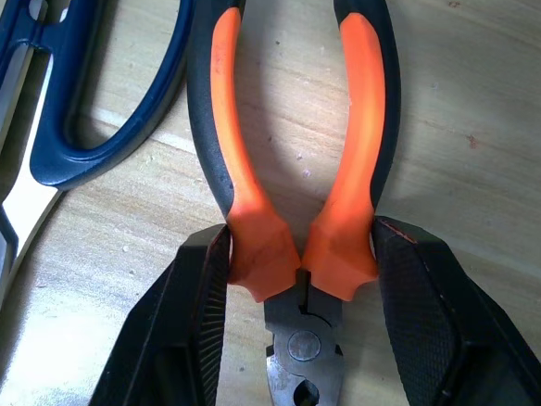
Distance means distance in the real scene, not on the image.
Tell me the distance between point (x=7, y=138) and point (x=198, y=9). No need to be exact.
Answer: About 7 centimeters.
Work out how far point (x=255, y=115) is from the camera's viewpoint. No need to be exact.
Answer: Depth: 12 centimeters.
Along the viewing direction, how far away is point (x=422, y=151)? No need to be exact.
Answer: Somewhere near 12 centimeters.
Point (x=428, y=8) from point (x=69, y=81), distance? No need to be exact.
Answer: 12 centimeters
